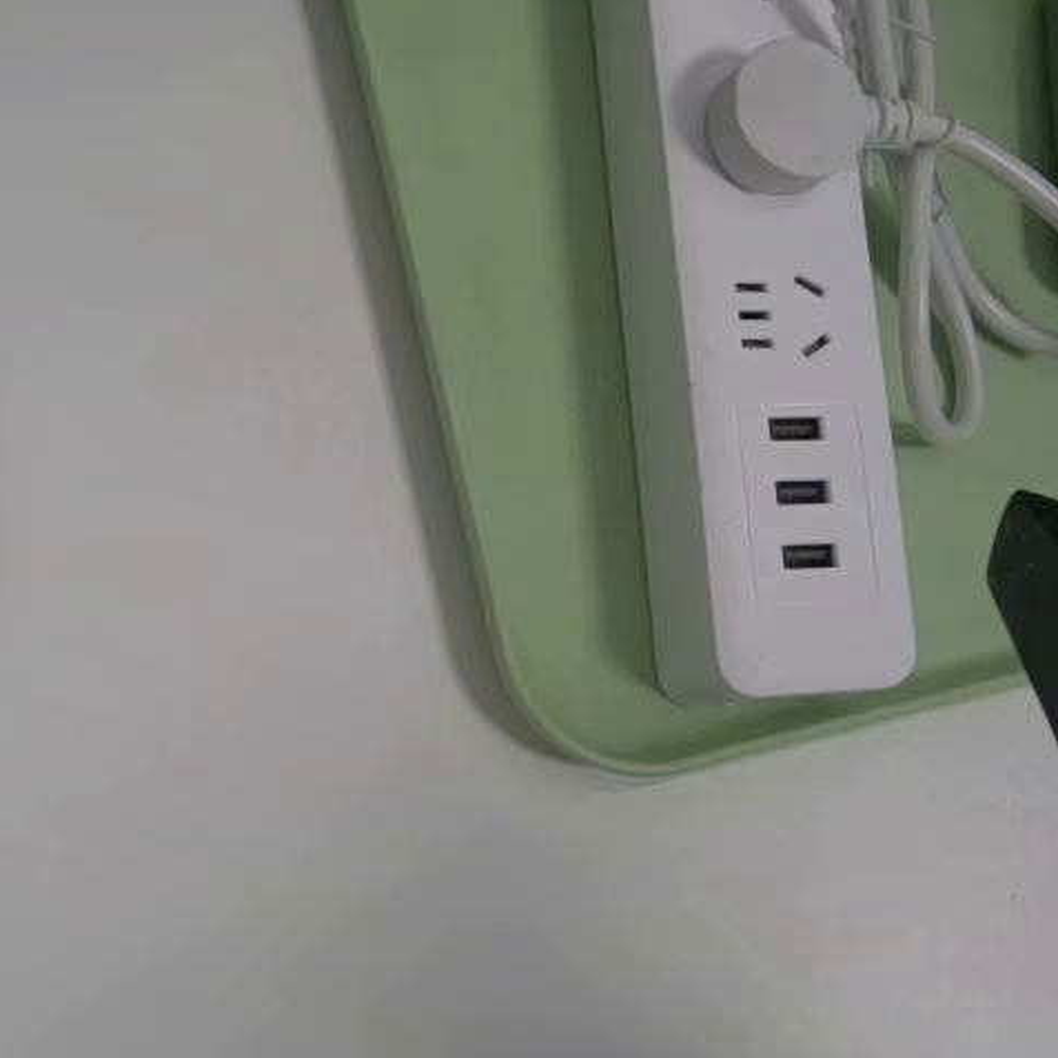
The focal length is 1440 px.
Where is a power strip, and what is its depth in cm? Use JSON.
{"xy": [779, 588], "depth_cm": 30.3}
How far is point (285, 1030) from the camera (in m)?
0.30
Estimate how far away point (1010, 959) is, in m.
0.34
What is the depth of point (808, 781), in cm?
33.4
